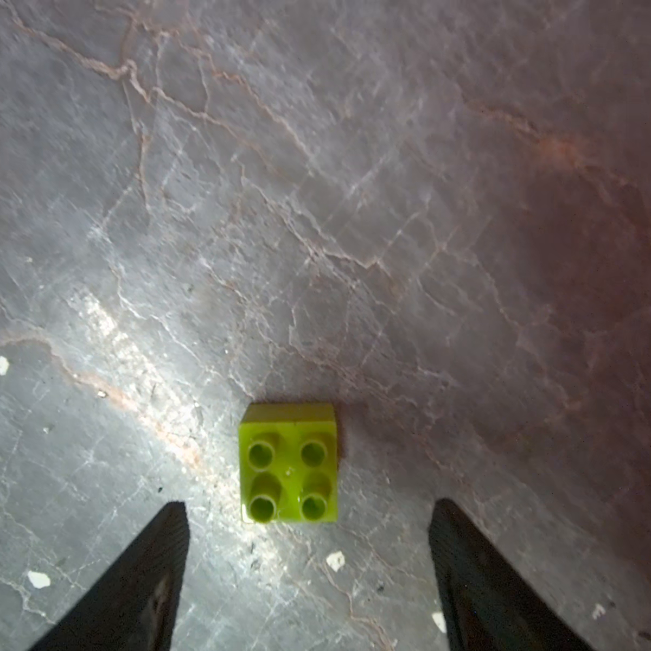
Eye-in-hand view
How far are the gripper fingertips from the square lime lego brick at (287, 435)? [cm] No need to be exact. Answer in JSON.
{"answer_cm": 3}
